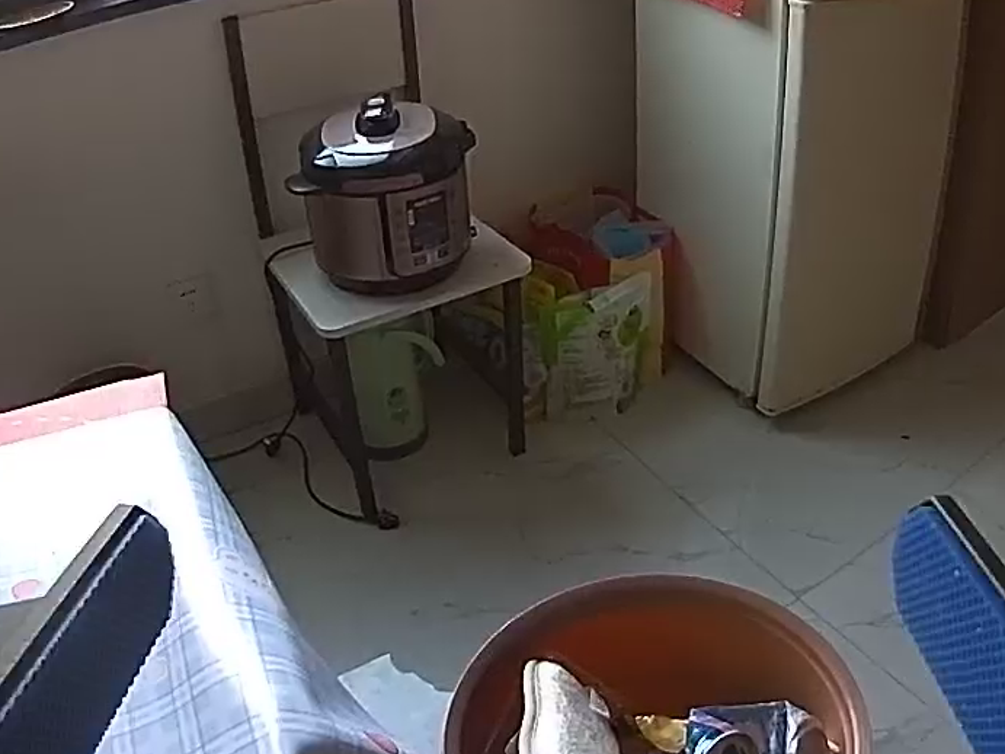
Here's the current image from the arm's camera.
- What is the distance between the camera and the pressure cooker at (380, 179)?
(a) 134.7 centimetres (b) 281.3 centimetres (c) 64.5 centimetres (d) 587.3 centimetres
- (a) 134.7 centimetres
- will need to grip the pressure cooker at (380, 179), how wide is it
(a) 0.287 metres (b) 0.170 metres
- (a) 0.287 metres
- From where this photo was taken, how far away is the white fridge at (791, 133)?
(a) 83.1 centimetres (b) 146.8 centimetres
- (b) 146.8 centimetres
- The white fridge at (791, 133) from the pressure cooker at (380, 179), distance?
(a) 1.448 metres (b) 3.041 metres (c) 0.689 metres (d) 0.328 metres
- (c) 0.689 metres
